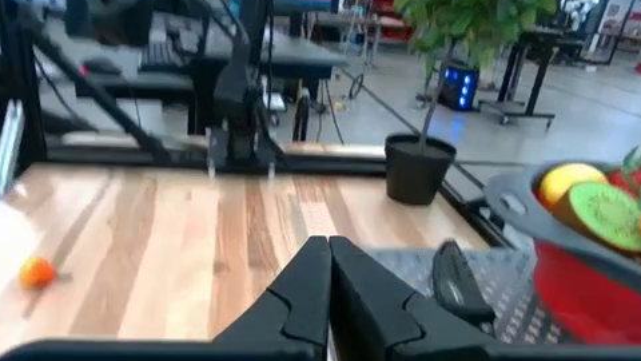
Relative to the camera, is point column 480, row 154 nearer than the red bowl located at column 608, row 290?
No

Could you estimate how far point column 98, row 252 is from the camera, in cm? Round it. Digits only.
52

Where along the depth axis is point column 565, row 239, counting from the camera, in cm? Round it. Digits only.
24

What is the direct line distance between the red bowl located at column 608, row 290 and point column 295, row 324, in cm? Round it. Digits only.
24

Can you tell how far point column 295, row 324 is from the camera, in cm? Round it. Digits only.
6

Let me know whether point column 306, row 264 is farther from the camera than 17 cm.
No

